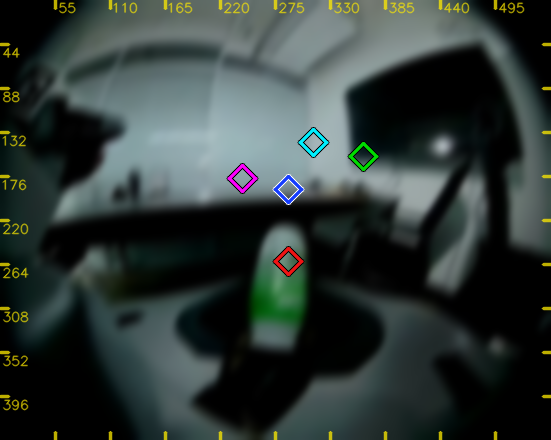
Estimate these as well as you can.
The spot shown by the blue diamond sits 1.31 m from the camera.
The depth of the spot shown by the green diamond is 0.89 m.
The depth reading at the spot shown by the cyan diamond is 1.60 m.
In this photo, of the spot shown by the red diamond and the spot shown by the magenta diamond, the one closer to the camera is the spot shown by the red diamond.
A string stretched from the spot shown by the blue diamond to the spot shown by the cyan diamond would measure 0.86 m.
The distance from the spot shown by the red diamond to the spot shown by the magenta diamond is 1.38 m.
